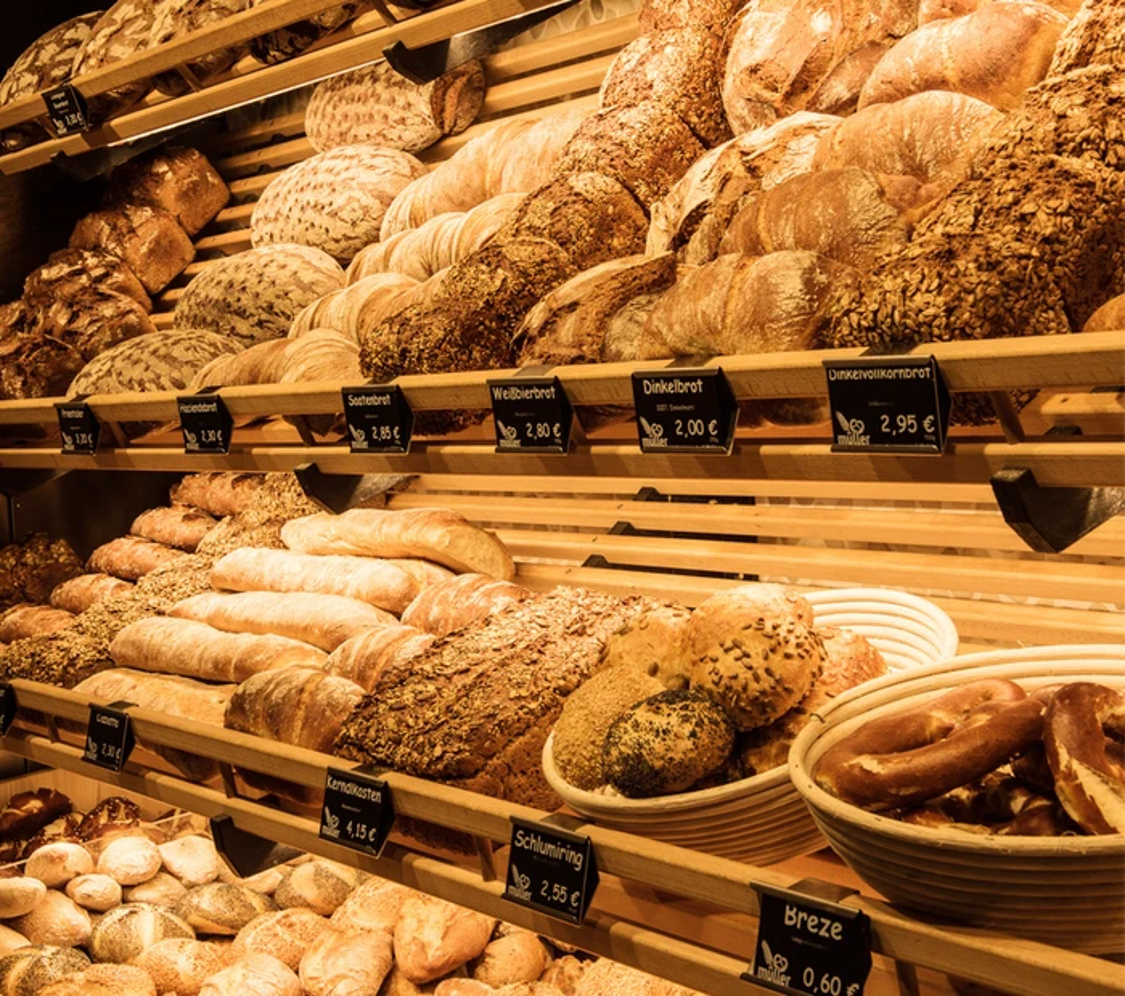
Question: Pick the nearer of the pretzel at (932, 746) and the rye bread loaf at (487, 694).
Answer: pretzel

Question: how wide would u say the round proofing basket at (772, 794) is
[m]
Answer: 0.28

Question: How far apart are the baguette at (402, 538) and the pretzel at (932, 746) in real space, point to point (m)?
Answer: 0.93

